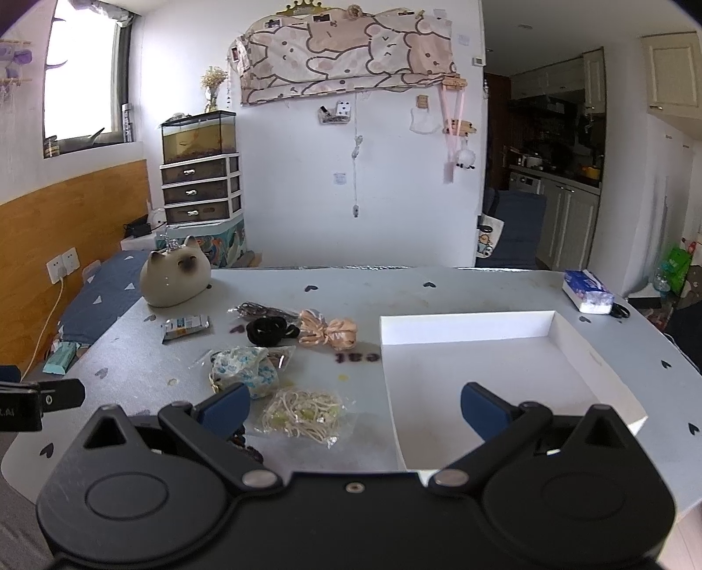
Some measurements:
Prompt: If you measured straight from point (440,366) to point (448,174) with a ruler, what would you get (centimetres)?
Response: 121.6 cm

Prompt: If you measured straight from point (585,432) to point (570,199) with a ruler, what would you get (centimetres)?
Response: 273.2 cm

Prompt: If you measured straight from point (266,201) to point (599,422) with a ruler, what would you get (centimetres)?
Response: 160.0 cm

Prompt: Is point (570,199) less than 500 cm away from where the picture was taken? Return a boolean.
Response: true

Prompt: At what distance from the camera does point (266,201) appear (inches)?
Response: 58.5 in

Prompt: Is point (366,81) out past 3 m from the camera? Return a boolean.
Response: false

